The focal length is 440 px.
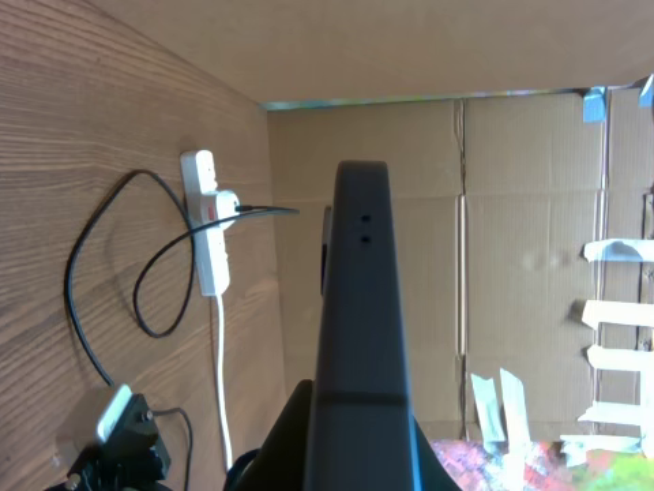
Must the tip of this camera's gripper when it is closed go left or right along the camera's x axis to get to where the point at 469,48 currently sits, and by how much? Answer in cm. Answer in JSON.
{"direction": "right", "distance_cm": 19.8}

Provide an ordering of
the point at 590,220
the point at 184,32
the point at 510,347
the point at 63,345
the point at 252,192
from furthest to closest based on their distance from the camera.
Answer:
the point at 510,347 > the point at 590,220 > the point at 252,192 > the point at 184,32 > the point at 63,345

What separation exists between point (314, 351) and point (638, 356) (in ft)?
2.460

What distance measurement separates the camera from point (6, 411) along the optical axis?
311 mm

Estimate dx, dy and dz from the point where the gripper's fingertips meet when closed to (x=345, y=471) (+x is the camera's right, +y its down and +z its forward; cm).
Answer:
(0.2, -0.3, -3.5)

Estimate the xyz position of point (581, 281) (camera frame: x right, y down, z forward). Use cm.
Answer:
(57.4, 8.2, 98.5)

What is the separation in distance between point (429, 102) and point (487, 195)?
0.243 m

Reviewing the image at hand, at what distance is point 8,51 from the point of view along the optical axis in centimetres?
32.6

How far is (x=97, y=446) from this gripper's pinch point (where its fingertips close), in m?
0.184

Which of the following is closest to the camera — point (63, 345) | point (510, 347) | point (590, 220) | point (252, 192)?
point (63, 345)

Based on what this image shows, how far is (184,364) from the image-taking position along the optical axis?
0.576 meters

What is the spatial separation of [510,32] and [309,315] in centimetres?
73.7

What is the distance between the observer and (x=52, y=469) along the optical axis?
1.150 ft

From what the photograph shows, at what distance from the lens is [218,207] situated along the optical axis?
1.936 feet

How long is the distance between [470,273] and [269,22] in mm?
732

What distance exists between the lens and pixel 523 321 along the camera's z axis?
1.017 m

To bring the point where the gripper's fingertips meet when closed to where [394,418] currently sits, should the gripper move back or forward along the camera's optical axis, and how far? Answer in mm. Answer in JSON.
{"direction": "back", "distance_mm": 28}

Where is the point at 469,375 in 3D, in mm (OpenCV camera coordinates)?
(342, 312, 1054)

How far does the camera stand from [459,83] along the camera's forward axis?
0.846 meters

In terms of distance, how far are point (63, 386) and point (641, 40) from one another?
793 millimetres

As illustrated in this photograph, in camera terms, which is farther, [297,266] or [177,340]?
[297,266]

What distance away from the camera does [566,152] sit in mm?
950

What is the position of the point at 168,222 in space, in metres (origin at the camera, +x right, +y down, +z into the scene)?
(-0.196, -0.028, 0.551)

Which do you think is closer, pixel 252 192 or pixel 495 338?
pixel 252 192

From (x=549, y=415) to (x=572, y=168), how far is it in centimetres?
58.2

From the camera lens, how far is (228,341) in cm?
73.0

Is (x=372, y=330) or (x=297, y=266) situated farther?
(x=297, y=266)
